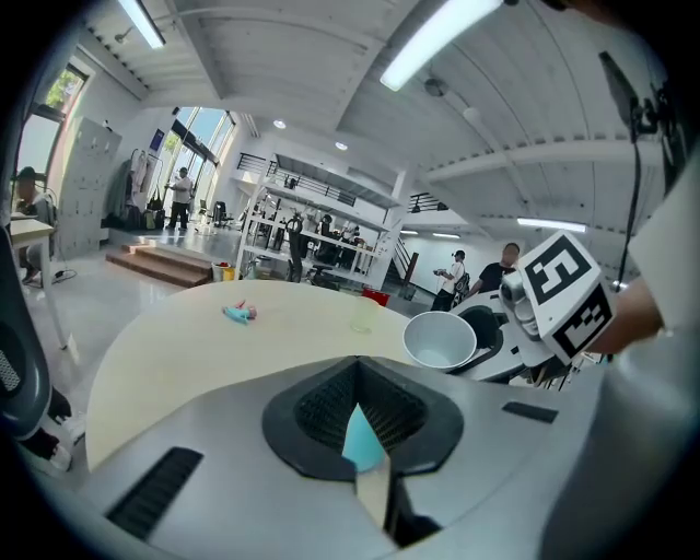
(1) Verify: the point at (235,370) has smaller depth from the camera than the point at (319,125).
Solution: Yes
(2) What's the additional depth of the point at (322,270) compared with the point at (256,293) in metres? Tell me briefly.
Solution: Roughly 1.50 m.
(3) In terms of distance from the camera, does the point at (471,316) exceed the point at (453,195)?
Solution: No
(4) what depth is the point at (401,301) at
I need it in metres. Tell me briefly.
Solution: It's about 3.56 m away.
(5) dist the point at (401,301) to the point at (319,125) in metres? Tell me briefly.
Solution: I'd say 3.62 m.
